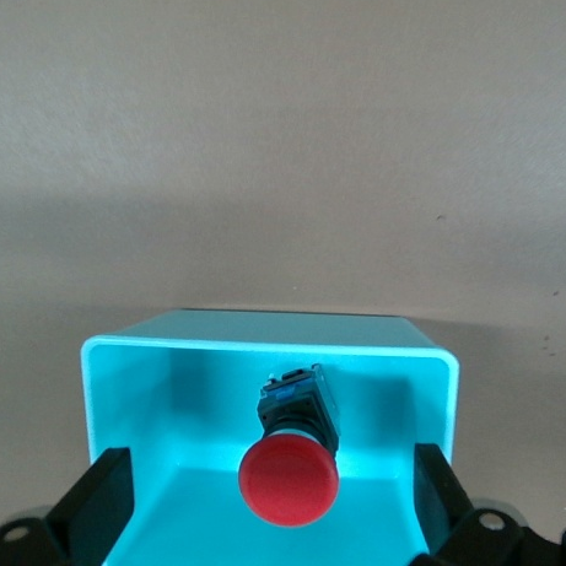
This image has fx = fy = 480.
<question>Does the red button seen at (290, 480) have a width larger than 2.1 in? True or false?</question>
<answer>false</answer>
